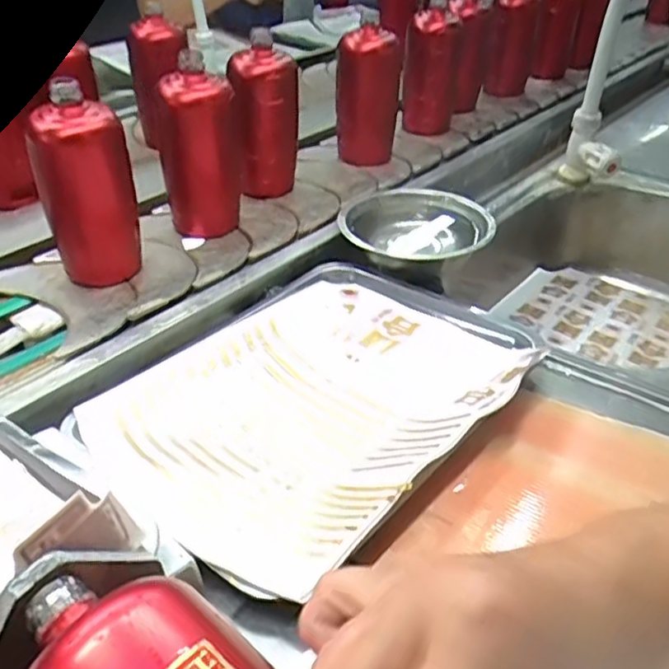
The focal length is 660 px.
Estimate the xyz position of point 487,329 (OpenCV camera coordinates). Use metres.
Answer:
(0.139, -0.005, 0.600)

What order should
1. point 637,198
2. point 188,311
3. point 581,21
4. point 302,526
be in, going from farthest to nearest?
point 581,21 → point 637,198 → point 188,311 → point 302,526

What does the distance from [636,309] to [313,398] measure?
1.820 feet

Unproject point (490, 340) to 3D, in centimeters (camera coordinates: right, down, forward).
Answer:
(14.0, 0.6, 59.5)

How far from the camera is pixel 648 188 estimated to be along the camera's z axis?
0.937 m

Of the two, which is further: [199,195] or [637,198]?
[637,198]

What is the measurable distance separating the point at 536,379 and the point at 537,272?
18.22 inches

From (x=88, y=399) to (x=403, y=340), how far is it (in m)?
0.278

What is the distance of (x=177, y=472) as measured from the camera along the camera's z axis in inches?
18.35

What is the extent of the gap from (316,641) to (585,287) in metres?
0.829

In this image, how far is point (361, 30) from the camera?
90.5cm

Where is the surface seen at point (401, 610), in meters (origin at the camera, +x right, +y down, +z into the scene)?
(0.020, 0.081, 0.194)

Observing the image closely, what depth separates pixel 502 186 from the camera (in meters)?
1.076

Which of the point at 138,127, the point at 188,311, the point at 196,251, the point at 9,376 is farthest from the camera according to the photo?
the point at 138,127

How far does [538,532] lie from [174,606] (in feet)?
0.867

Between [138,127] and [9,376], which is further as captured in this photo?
[138,127]

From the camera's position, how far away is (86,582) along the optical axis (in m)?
0.280

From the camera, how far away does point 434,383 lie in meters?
0.557

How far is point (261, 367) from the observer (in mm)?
578

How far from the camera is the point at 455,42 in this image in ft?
3.268

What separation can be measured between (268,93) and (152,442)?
475 mm

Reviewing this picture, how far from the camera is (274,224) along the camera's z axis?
0.790 meters

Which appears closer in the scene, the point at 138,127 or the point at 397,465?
the point at 397,465
